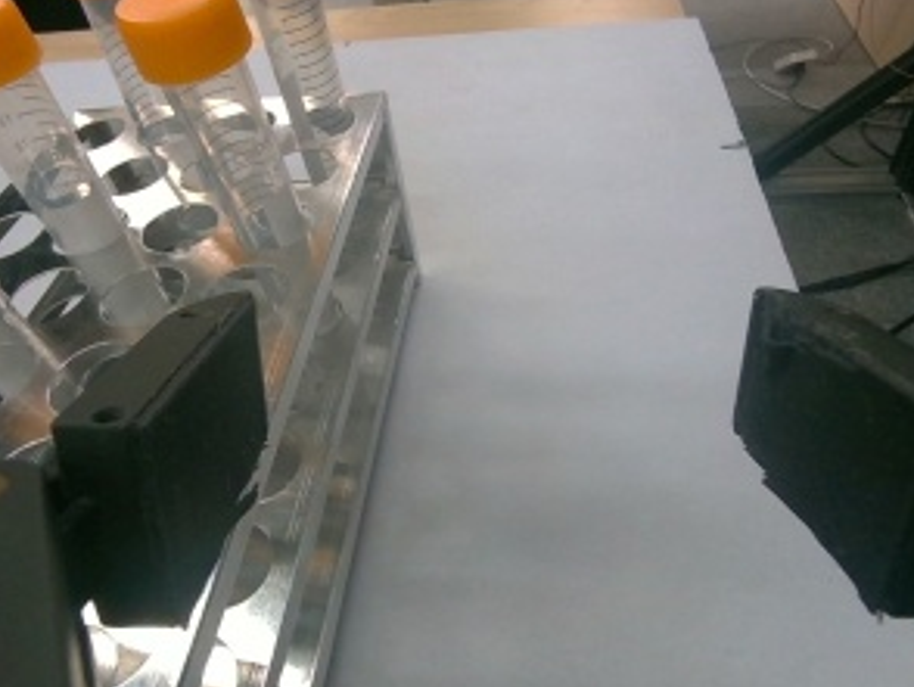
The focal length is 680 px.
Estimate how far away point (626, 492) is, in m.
0.186
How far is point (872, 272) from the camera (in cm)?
117.5
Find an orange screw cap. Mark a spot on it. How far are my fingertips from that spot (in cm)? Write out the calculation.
Where the fingertips would meet: pixel (506, 378), depth ≈ 11.2 cm
Orange screw cap: pixel (181, 20), depth ≈ 11.1 cm
Forward = object depth − fingertip depth = 11.1 − 11.2 = -0.1 cm
Right of the fingertips ≈ -5.3 cm
Down from the fingertips ≈ -5.9 cm
Total distance = √(forward² + right² + down²) = √((-0.1)² + (-5.3)² + (-5.9)²) = 7.9 cm
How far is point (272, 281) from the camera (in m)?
0.148
